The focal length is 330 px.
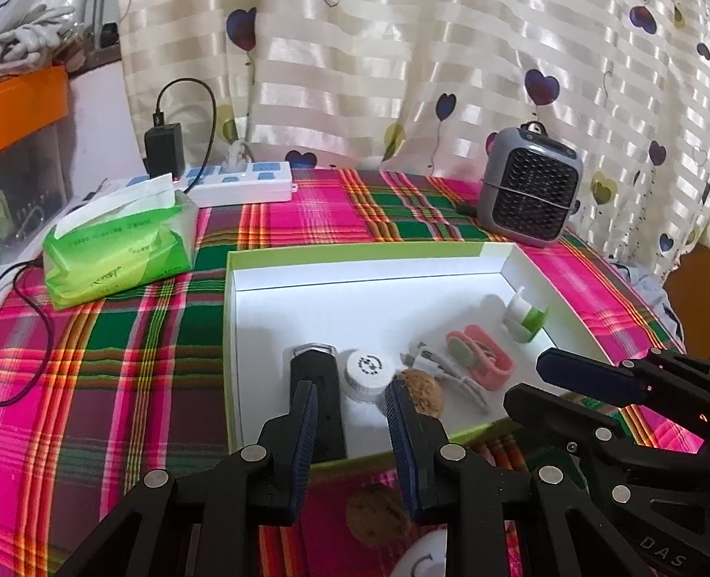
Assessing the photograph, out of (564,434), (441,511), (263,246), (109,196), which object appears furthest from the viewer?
(263,246)

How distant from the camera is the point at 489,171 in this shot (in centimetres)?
33.3

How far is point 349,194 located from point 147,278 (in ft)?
0.861

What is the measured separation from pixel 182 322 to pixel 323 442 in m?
0.132

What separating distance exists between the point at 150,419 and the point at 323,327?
12.4cm

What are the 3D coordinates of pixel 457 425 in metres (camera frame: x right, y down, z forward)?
(0.059, 0.077, 0.167)

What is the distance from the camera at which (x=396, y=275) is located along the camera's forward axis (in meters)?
0.259

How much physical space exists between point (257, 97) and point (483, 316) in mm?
366

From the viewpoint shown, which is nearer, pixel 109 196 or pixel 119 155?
pixel 109 196

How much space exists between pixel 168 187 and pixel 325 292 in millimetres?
158

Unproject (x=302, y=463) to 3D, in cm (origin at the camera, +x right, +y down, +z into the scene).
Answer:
(-1.4, 4.7, 7.7)

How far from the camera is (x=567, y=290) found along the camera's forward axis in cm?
30.0

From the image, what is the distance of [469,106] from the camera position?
1.360ft

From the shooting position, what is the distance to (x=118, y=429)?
0.134 meters

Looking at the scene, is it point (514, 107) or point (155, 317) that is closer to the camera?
point (155, 317)

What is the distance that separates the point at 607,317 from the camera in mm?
273

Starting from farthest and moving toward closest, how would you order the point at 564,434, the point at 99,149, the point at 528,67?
the point at 528,67, the point at 99,149, the point at 564,434

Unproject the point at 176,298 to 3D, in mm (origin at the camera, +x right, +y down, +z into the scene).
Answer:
(-133, 6, 217)

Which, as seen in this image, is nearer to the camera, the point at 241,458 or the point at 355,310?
the point at 241,458

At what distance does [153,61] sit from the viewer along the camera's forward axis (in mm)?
278

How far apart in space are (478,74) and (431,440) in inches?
19.21

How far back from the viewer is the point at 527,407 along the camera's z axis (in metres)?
0.117

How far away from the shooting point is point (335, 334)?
210mm
